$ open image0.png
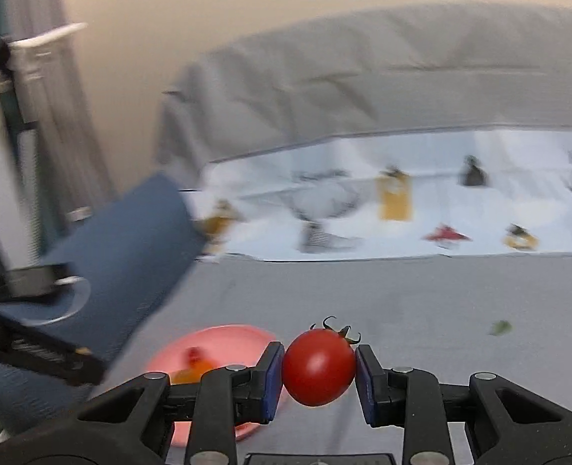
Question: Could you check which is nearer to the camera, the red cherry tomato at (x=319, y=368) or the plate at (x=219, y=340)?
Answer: The red cherry tomato

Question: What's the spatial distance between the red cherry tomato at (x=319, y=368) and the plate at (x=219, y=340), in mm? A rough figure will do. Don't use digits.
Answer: Four hundred eight millimetres

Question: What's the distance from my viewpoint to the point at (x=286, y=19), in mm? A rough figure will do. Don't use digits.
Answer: Eight hundred thirty-five millimetres

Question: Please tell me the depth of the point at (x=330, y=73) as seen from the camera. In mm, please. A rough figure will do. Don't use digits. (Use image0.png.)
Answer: Seven hundred twenty-five millimetres

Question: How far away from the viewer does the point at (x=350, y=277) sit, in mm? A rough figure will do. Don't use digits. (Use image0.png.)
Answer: Six hundred six millimetres

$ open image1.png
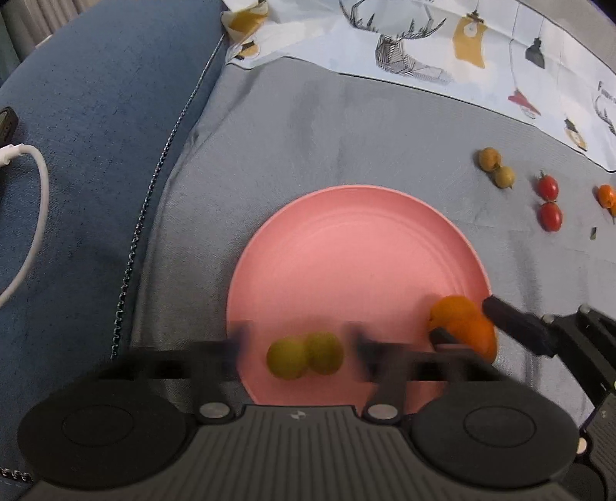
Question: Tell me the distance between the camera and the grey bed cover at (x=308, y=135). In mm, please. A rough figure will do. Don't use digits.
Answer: Two hundred sixty-nine millimetres

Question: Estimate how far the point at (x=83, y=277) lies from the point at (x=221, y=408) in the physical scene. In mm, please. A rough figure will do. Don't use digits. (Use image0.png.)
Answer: Five hundred millimetres

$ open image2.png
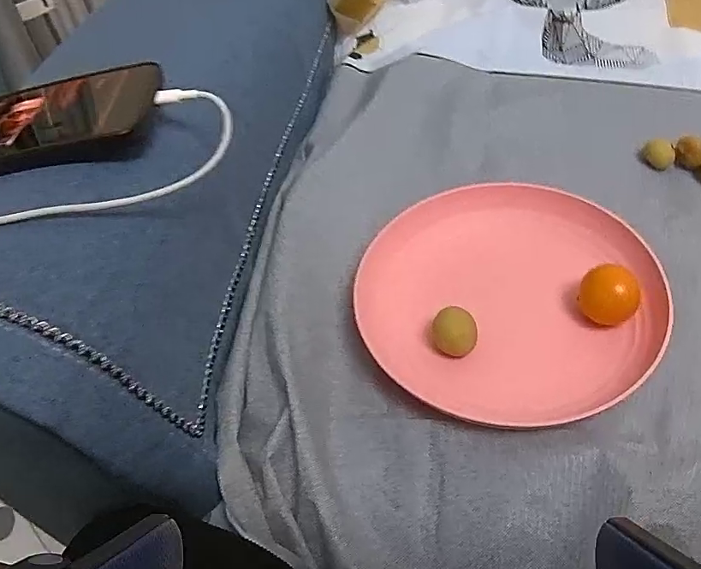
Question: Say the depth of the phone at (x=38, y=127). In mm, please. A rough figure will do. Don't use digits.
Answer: Three hundred thirty-one millimetres

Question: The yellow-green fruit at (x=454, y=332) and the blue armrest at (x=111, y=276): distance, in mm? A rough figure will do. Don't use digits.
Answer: One hundred ninety-six millimetres

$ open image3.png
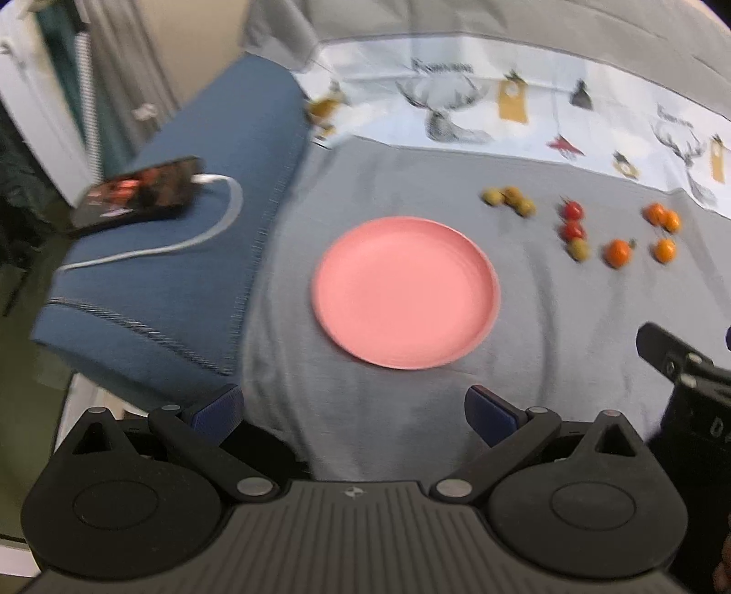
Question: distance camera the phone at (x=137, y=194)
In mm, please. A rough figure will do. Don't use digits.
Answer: Two hundred seventy-three millimetres

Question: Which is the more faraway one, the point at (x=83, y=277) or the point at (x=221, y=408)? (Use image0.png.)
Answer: The point at (x=83, y=277)

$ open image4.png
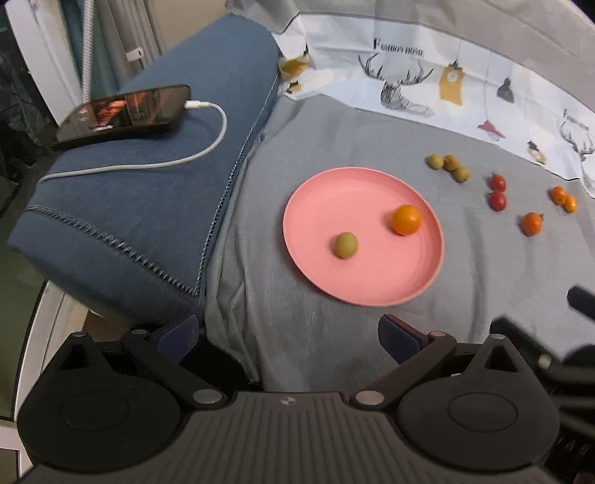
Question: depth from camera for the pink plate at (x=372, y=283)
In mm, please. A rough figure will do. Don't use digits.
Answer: Three hundred four millimetres

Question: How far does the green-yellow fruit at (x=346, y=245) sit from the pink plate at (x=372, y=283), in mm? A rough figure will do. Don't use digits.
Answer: Fifty-three millimetres

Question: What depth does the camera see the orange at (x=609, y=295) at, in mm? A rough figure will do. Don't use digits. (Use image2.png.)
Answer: Three hundred sixty-two millimetres

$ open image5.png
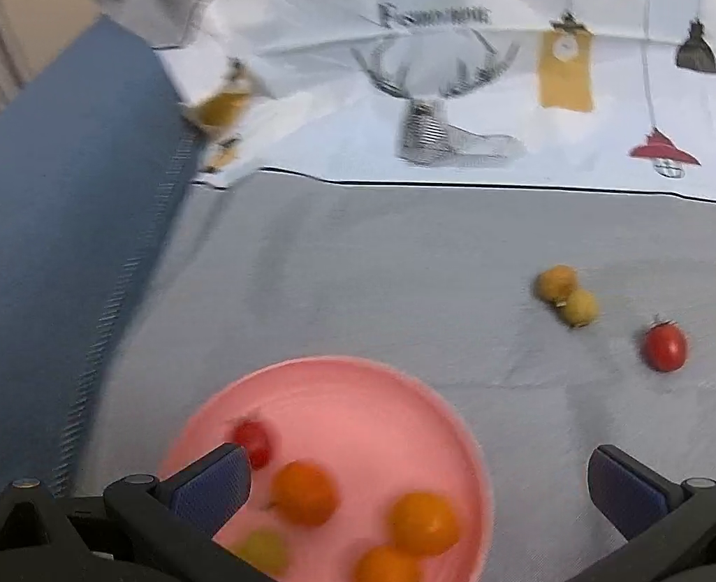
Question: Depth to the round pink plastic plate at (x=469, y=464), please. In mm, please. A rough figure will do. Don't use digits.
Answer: Two hundred eighty-two millimetres

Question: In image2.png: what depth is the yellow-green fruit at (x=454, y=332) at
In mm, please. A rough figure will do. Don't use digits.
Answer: Three hundred seventy-three millimetres

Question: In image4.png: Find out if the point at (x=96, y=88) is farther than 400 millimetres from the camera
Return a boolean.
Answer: True

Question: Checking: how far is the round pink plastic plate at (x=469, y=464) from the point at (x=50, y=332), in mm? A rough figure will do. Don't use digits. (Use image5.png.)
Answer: Two hundred eighty-five millimetres

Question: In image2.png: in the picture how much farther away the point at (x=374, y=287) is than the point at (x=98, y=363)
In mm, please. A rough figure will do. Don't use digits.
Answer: One hundred thirty-nine millimetres

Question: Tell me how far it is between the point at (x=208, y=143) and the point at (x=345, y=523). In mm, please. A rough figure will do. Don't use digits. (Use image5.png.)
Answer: Four hundred thirty-seven millimetres

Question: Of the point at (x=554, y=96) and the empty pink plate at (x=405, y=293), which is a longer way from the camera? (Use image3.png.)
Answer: The point at (x=554, y=96)

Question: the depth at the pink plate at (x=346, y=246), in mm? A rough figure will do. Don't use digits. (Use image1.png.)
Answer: Two hundred nineteen millimetres

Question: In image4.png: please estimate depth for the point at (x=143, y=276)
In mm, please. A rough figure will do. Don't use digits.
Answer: One hundred ninety-three millimetres

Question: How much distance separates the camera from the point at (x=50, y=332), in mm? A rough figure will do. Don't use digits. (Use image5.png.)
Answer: Three hundred ten millimetres

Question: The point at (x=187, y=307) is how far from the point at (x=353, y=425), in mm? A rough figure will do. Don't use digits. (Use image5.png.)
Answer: One hundred sixty-eight millimetres

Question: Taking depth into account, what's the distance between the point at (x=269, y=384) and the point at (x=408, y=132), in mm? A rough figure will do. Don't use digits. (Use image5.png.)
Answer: Three hundred six millimetres

